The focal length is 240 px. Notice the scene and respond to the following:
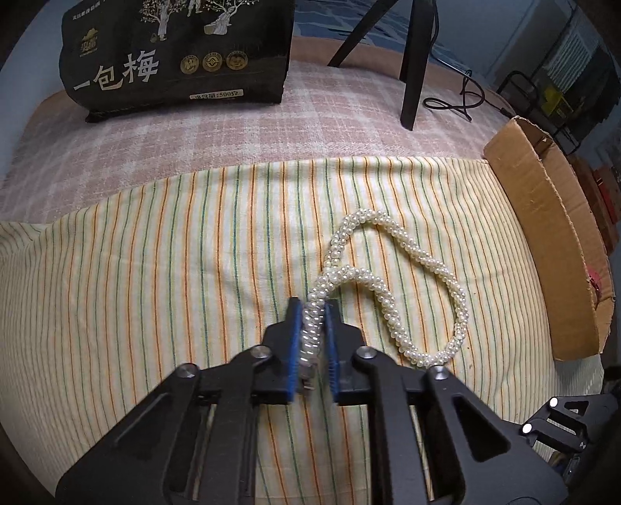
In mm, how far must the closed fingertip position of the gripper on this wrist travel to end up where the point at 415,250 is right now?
71

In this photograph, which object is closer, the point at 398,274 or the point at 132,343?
the point at 132,343

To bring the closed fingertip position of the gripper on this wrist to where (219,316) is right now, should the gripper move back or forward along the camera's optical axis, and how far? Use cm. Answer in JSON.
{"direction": "back", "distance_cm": 2.1}

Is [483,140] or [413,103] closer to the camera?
[413,103]

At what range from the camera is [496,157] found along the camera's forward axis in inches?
7.33

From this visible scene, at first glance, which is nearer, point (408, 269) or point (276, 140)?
point (408, 269)

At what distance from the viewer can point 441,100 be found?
0.242 meters

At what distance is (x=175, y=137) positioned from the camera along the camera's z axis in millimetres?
147

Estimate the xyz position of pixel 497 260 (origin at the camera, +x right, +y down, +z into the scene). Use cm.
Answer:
(15.1, 1.2, 15.1)

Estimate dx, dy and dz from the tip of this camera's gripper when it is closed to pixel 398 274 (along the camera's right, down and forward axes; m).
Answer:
(0.051, -0.017, 0.003)

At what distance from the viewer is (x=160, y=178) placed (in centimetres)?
13.3

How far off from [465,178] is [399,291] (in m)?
0.133

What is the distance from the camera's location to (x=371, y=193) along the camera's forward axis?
0.150 metres

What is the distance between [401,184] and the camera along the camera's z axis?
0.516 ft

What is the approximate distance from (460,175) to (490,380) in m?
0.170

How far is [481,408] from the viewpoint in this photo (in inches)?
1.73

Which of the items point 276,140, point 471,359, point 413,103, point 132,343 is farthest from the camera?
point 413,103

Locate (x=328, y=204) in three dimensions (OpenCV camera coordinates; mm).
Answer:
(10, -25, 142)

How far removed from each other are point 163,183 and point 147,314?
0.266ft

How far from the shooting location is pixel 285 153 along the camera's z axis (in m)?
0.156

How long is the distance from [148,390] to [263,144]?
0.171m

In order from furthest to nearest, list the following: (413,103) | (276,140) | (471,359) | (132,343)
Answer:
(413,103)
(276,140)
(471,359)
(132,343)

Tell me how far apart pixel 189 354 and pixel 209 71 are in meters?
0.192

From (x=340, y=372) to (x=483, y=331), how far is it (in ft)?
0.405

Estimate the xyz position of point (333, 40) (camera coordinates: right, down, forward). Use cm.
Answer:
(3.4, -31.6, 26.7)

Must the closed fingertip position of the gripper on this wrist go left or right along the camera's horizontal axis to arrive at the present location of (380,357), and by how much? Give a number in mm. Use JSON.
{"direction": "right", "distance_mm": 25}

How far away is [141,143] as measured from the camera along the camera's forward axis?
0.462 ft
